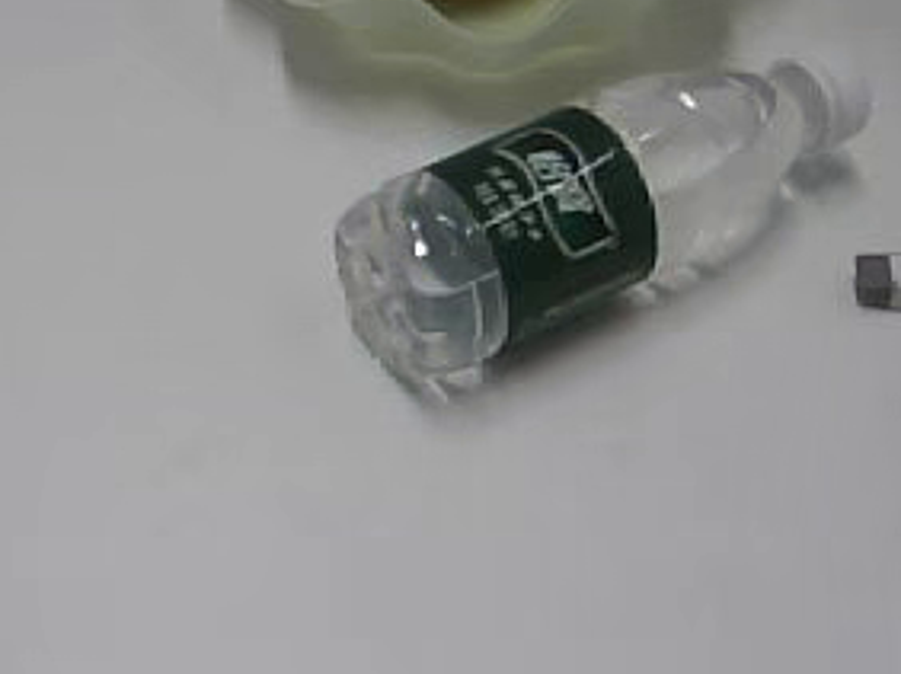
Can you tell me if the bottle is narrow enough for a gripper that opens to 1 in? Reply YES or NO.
NO.

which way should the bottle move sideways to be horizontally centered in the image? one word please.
Left.

